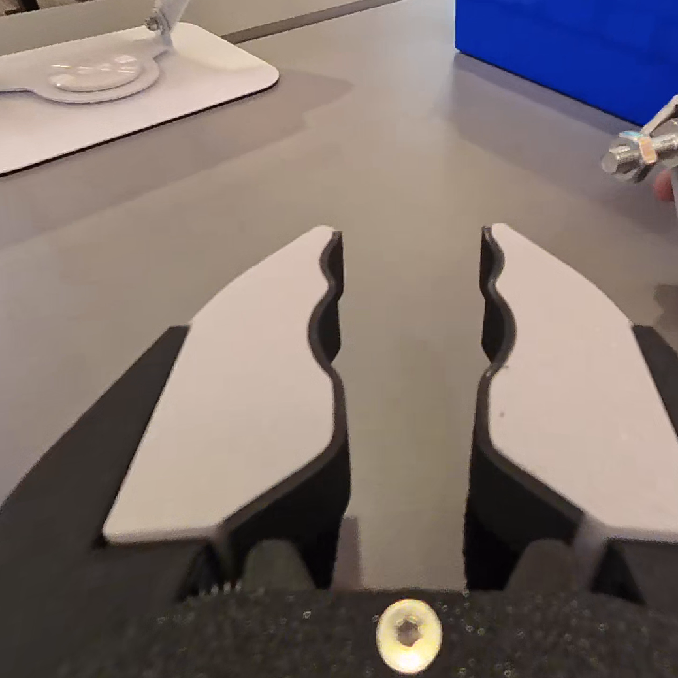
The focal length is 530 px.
Distance (pixel column 443, row 393, pixel column 360, row 373) (cm): 3.6
Euclidean pixel column 42, row 95–pixel column 125, row 334 (cm): 23.5
depth order pixel column 443, row 393 vs pixel column 123, row 311 - farther: pixel column 123, row 311
pixel column 360, row 373 camera range (cm): 22.5
lens-to-pixel column 125, row 334 distance (cm): 24.6
